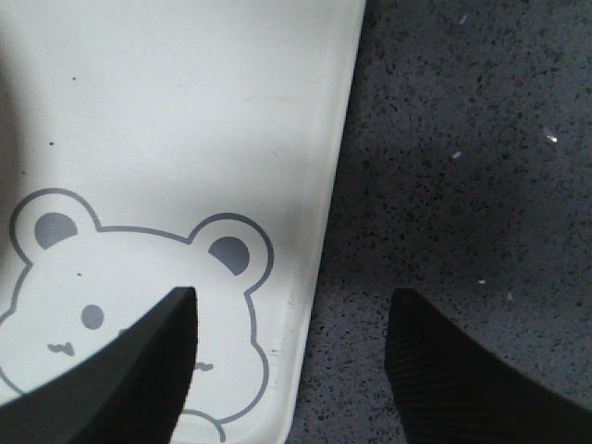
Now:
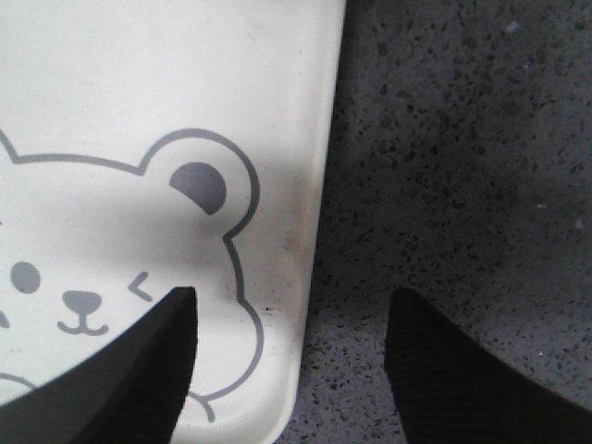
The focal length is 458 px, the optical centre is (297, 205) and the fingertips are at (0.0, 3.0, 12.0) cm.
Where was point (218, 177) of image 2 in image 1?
[244, 248]
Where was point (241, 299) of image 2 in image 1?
[254, 342]
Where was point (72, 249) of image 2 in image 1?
[131, 297]
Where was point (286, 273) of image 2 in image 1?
[289, 323]
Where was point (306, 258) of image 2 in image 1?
[306, 309]
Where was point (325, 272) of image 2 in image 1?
[318, 324]
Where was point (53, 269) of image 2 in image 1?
[114, 311]
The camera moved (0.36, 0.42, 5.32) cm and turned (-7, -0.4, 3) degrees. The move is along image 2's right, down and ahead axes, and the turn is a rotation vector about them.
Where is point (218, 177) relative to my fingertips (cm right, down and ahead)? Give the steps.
Match in image 1: (244, 248)
Lens distortion: small
With the camera's turn undone = (244, 248) rotated by (7, 0.4, -3) degrees = (248, 195)
Parallax in x = 248 - 218 = 30 px
Pixels from centre = 248 - 297 = -49 px
Depth = (focal length * move right - pixels from centre * move ahead) / parallax = (458 * 0.36 - (-49) * 5.32) / 30 = (164.88 - (-260.68)) / 30 = 425.56 / 30 = 14.2 cm
Right of the camera = (x - centre x) * depth / focal length = (218 - 297) * 14.2 / 458 = -2.4 cm
Down from the camera = (y - centre y) * depth / focal length = (177 - 205) * 14.2 / 458 = -0.9 cm
Offset = (right, down, depth) - fingertips = (-2.4, -0.9, 14.2) - (0.0, 3.0, 12.0) = (-2.4, -3.9, 2.2) cm
Is that point where the fingertips would close? no
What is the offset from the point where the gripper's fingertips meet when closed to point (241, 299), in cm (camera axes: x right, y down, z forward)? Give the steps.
Match in image 1: (254, 342)
Lens distortion: small
With the camera's turn undone = (254, 342) rotated by (7, 0.4, -3) degrees = (264, 285)
Parallax in x = 264 - 241 = 23 px
Pixels from centre = 264 - 297 = -33 px
Depth = (focal length * move right - pixels from centre * move ahead) / parallax = (458 * 0.36 - (-33) * 5.32) / 23 = (164.88 - (-175.56)) / 23 = 340.44 / 23 = 14.8 cm
Right of the camera = (x - centre x) * depth / focal length = (241 - 297) * 14.8 / 458 = -1.8 cm
Down from the camera = (y - centre y) * depth / focal length = (299 - 205) * 14.8 / 458 = 3.0 cm
Offset = (right, down, depth) - fingertips = (-1.8, 3.0, 14.8) - (0.0, 3.0, 12.0) = (-1.8, 0.0, 2.8) cm
Is that point where the fingertips would close? no
